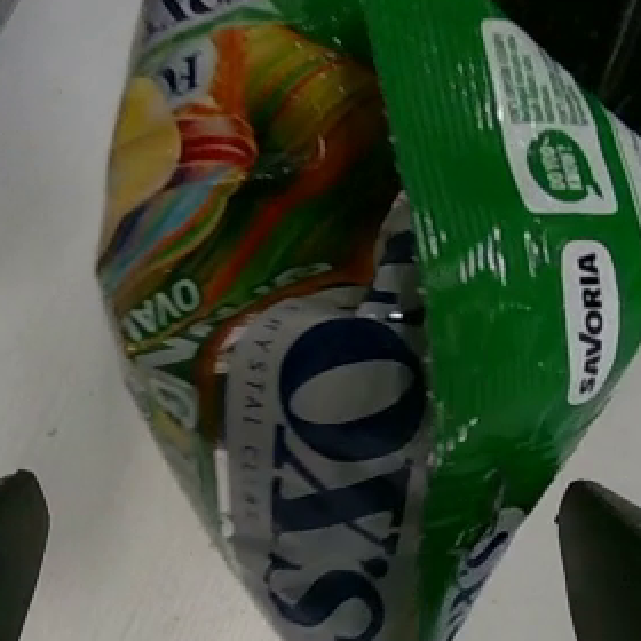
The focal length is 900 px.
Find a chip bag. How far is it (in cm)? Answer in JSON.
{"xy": [374, 353], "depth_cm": 11.4}
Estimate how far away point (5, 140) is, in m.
0.280
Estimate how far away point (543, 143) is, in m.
0.115
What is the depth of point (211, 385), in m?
0.126
